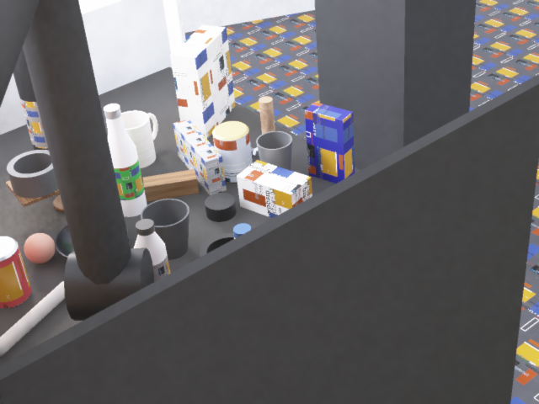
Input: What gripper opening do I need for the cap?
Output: 0.06 m.
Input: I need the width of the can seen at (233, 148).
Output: 0.06 m.
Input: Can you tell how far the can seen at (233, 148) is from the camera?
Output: 1.76 m.
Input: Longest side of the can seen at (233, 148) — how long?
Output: 0.13 m.
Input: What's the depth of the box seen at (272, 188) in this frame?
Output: 1.65 m.
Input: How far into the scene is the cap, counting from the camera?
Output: 1.69 m.
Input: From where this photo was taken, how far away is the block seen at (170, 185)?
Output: 1.77 m.
